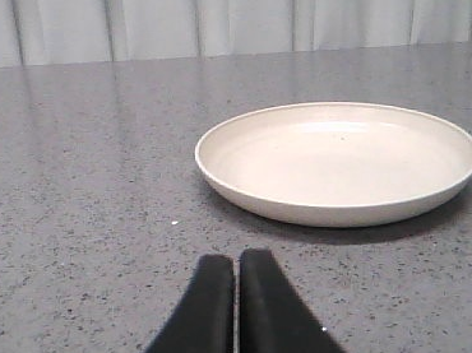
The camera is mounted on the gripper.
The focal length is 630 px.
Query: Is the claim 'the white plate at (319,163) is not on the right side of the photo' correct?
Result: no
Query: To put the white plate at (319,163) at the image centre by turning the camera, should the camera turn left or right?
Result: right
